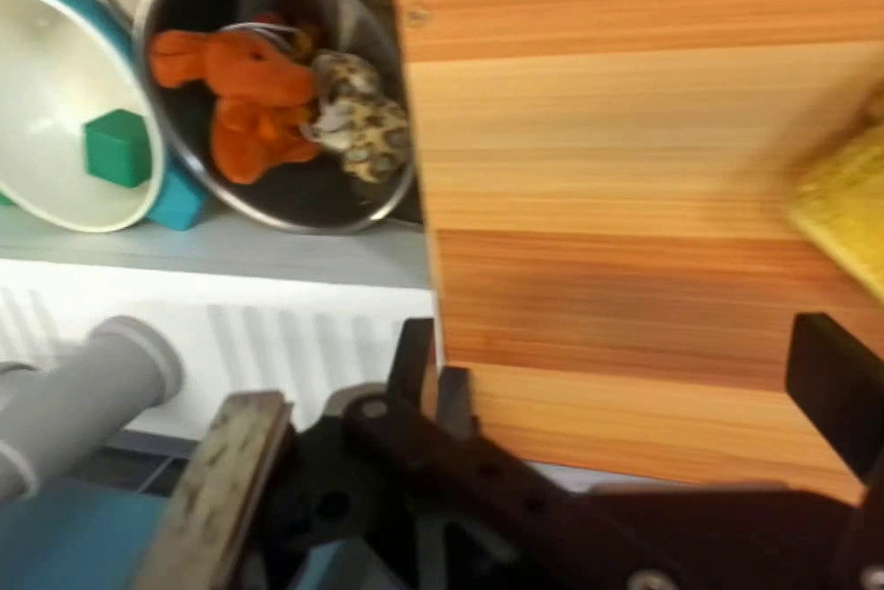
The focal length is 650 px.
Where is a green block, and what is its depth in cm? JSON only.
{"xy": [117, 149], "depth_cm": 34.1}
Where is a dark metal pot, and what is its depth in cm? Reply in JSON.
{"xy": [304, 208], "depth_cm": 30.7}
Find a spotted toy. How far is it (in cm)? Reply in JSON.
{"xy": [366, 127], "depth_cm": 30.1}
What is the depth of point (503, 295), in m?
0.246
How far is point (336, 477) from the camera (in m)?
0.105
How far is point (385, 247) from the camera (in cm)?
28.8
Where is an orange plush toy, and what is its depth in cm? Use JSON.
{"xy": [249, 73], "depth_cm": 27.9}
